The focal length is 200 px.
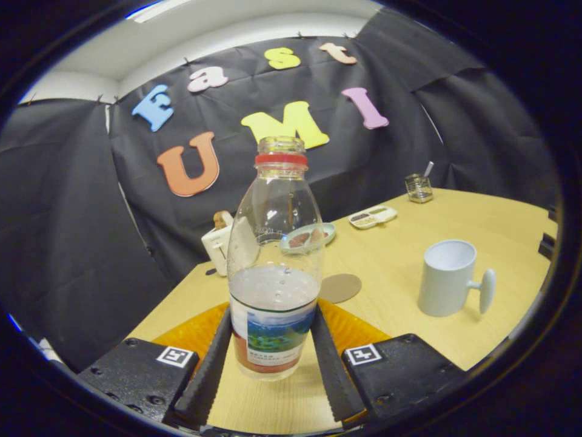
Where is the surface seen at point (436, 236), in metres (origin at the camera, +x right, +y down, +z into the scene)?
(0.402, 0.053, 0.420)

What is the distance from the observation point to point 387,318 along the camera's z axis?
243 millimetres

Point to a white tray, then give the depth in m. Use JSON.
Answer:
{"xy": [373, 217], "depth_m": 0.704}

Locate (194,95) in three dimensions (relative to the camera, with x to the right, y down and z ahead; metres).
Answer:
(-0.490, -0.772, 0.748)

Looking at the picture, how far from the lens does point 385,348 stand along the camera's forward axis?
0.07 metres

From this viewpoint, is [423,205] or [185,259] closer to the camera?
[423,205]

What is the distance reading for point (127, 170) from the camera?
706mm

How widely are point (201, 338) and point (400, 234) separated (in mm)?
584

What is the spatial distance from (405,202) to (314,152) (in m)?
0.51

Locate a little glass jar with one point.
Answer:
[419,186]

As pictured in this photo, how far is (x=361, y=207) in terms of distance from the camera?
2.945 ft

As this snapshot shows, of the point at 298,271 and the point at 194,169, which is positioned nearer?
the point at 298,271

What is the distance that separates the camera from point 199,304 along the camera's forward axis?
43.6cm

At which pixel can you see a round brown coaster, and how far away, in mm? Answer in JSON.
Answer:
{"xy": [340, 286], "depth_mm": 381}

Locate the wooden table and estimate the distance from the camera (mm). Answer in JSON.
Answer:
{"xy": [404, 255], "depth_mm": 409}

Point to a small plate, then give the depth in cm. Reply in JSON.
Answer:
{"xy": [304, 237], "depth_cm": 10.1}

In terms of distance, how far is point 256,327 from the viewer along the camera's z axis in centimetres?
9.7

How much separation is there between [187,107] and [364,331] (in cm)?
115.6

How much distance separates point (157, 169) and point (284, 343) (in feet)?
3.36

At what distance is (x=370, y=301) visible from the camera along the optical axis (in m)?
0.30

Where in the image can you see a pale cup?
(448, 277)

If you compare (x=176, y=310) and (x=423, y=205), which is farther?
(x=423, y=205)

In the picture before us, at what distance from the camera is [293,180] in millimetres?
104
